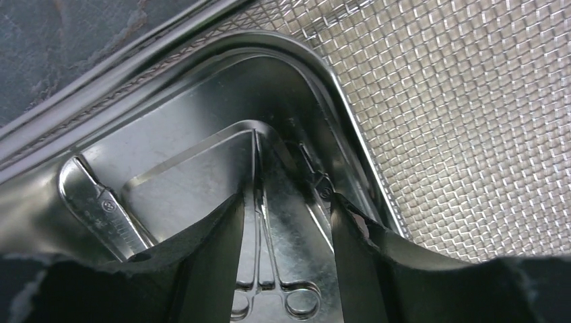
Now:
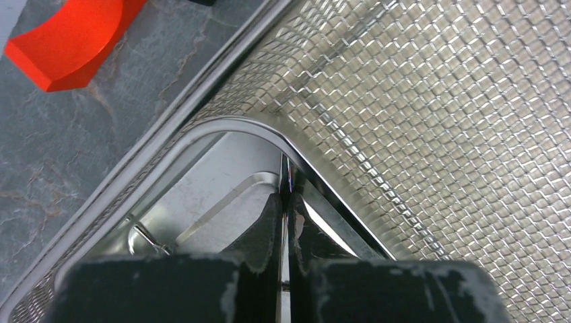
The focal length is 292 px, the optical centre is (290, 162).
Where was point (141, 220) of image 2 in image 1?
[84, 153]
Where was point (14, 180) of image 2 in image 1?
out of view
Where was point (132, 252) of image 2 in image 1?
[61, 192]
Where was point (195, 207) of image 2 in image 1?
[163, 147]
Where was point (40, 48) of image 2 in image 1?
out of view
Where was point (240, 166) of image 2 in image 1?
[232, 108]
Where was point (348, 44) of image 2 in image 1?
out of view
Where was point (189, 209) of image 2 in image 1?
[155, 148]
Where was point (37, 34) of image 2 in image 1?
out of view
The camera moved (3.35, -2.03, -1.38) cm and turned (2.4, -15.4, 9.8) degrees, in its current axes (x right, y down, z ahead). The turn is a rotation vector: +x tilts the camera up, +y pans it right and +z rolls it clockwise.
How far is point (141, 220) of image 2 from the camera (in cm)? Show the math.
In image 1: (84, 153)
Lens distortion: small
Without the rotation = (84, 153) rotated by (-2.4, 15.4, -9.8) degrees = (187, 190)
Shift in x = 187 - 141 = 46 px
Pixels from centre = 187 - 290 = -103 px
Depth = (focal length * move right - pixels from centre * move ahead) / shift = (292 * 3.35 - (-103) * (-1.38)) / 46 = (978.2 - 142.14) / 46 = 836.06 / 46 = 18.2 cm
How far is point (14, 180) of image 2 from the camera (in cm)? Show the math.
In image 1: out of view, so can't triangulate
Depth ≈ 19.9 cm
